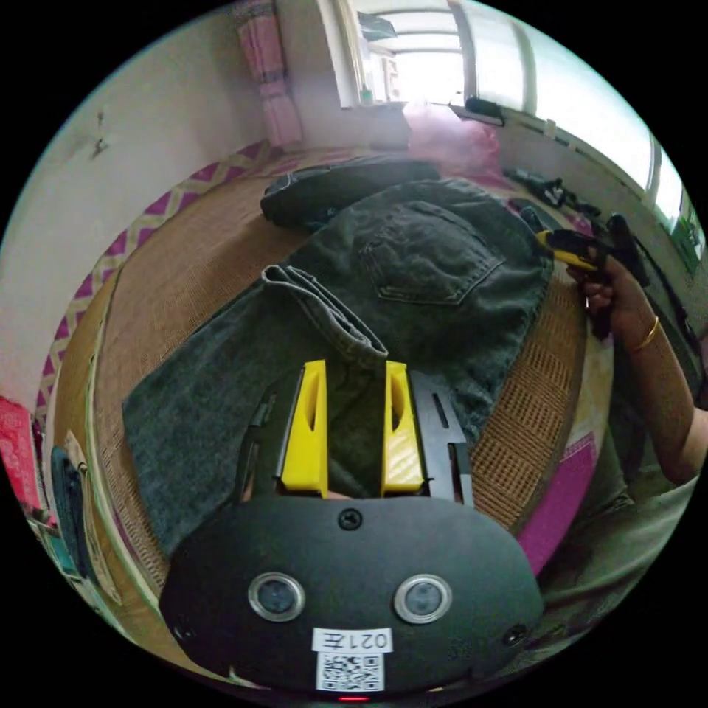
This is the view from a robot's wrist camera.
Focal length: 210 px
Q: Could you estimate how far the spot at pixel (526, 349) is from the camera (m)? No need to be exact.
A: approximately 0.22 metres
